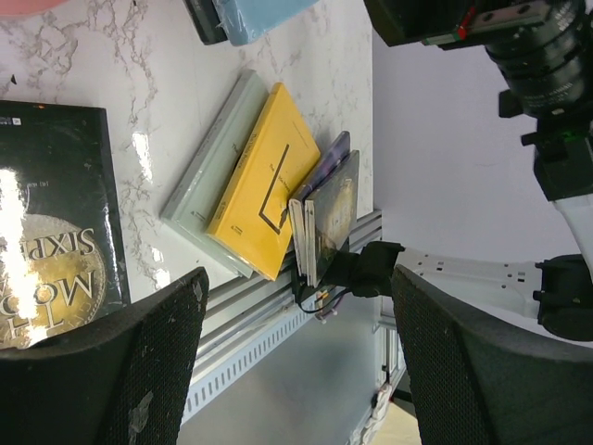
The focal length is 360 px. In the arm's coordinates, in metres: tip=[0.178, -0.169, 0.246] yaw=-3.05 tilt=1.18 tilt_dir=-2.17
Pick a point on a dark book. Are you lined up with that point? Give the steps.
Dark book: pixel (62, 264)
Spot straight below the gripper: (51, 235)
Offset right in the picture ≈ 0.007 m
Offset up in the picture ≈ -0.024 m
Picture right, in the arm's axes = (cos(yaw), sin(yaw)) = (cos(-3.05), sin(-3.05)) = (-0.996, -0.091)
Picture up, in the arm's axes = (-sin(yaw), cos(yaw)) = (0.091, -0.996)
Move = offset right × picture right + offset up × picture up = 0.007 × (-0.996, -0.091) + (-0.024) × (0.091, -0.996) = (-0.009, 0.023) m
Target = tip + move = (0.178, -0.169) + (-0.009, 0.023) = (0.169, -0.146) m
Length of the move = √((-0.009)² + 0.023²) = 0.025 m
Lined up (within 0.02 m)? 0.025 ≥ 0.02, so no
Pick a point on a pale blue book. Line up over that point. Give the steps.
Pale blue book: pixel (246, 19)
Spot straight below the gripper: (51, 235)
Offset right in the picture ≈ -0.012 m (measured in the arm's xy plane; from this camera angle, the point appears right of the landing spot)
Offset up in the picture ≈ 0.099 m
Picture right, in the arm's axes = (cos(yaw), sin(yaw)) = (cos(-3.05), sin(-3.05)) = (-0.996, -0.091)
Picture up, in the arm's axes = (-sin(yaw), cos(yaw)) = (0.091, -0.996)
Move = offset right × picture right + offset up × picture up = -0.012 × (-0.996, -0.091) + 0.099 × (0.091, -0.996) = (0.021, -0.098) m
Target = tip + move = (0.178, -0.169) + (0.021, -0.098) = (0.199, -0.267) m
Length of the move = √(0.021² + (-0.098)²) = 0.100 m
Lined up already (within 0.02 m)? 0.100 ≥ 0.02, so no
